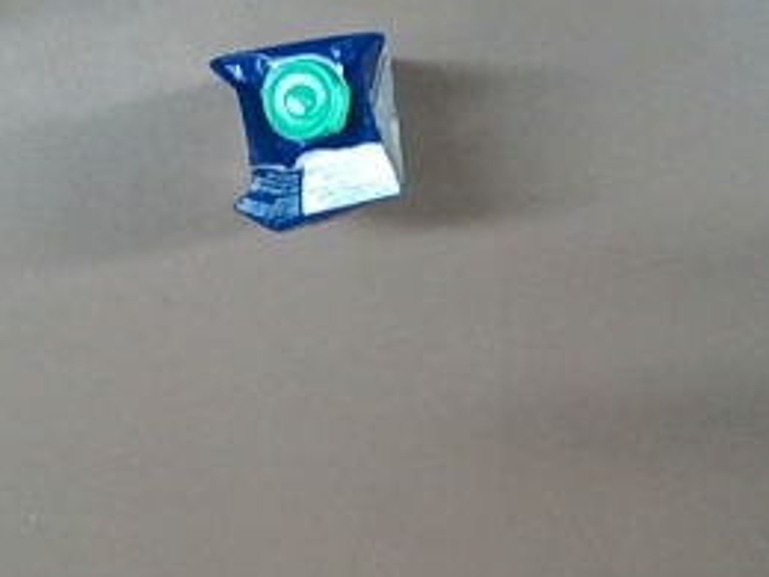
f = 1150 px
Side to side, the width of the green cap at (x=306, y=90) is about 1.3 in.
